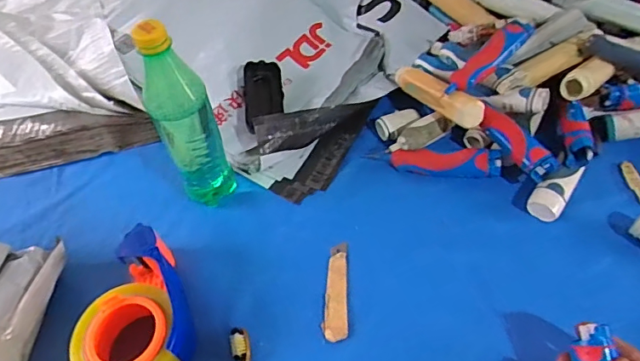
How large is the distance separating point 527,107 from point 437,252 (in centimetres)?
20.6

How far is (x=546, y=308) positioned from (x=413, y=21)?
17.01 inches

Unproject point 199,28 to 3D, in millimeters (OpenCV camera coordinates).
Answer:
(-184, -233, 742)

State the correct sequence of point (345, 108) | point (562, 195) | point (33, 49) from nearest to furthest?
point (562, 195), point (345, 108), point (33, 49)

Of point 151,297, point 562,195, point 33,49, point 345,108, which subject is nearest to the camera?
point 151,297

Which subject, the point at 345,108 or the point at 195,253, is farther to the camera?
the point at 345,108

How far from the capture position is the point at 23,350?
479 millimetres

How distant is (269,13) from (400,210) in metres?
0.39

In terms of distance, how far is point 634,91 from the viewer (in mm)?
574

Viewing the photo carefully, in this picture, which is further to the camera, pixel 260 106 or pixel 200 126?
pixel 260 106

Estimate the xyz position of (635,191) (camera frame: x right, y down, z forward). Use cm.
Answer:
(36.0, 1.3, 55.3)

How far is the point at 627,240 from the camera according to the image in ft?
1.69

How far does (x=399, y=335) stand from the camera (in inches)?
19.21

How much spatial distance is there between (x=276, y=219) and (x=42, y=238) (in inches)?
11.08

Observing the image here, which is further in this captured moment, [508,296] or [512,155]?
[512,155]

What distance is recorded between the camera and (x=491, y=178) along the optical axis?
0.56 m

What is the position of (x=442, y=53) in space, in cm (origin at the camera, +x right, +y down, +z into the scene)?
(16.4, -17.1, 65.2)

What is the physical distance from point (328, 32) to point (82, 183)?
41.1cm

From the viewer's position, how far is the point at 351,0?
29.41 inches

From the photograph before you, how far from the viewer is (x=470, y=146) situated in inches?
23.93

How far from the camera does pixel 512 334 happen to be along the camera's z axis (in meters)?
0.47

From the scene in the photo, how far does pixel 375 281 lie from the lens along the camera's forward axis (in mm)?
520

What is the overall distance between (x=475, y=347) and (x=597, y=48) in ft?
1.44
